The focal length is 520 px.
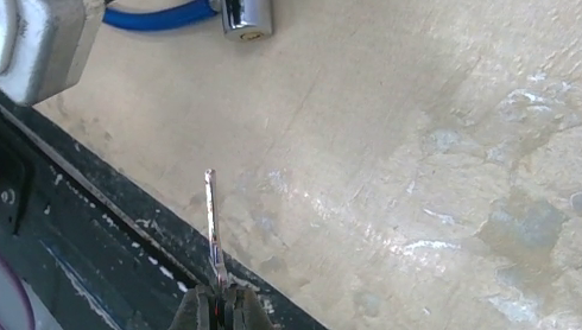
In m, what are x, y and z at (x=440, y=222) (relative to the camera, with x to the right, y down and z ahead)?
(0.060, 0.024, 0.220)

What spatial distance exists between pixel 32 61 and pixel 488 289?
0.183 m

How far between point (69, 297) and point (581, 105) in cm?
35.5

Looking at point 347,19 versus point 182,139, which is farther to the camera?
point 182,139

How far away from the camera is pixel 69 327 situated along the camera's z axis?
0.381 metres

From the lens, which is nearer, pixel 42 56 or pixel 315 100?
pixel 42 56

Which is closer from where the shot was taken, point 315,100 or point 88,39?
point 88,39

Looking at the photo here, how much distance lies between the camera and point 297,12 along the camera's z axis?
0.853 ft

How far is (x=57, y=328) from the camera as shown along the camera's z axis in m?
0.395

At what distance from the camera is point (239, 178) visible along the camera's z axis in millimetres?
285

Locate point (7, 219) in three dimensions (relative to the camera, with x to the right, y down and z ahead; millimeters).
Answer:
(-257, 49, 439)

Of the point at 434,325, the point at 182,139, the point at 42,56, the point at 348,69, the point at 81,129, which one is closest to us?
the point at 42,56

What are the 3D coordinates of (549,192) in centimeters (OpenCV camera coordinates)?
(9.2, 1.0, 19.5)

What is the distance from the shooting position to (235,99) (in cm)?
28.6

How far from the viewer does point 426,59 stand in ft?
0.728

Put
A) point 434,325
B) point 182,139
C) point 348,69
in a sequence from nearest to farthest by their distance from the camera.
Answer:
point 434,325
point 348,69
point 182,139

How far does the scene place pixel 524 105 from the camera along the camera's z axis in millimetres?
200

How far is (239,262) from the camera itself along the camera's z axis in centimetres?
28.7

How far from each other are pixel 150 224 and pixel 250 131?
106 mm

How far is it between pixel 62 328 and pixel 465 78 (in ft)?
1.137

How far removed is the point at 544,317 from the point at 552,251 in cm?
2.5

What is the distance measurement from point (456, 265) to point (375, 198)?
44 mm

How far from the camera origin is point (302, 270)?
261 millimetres
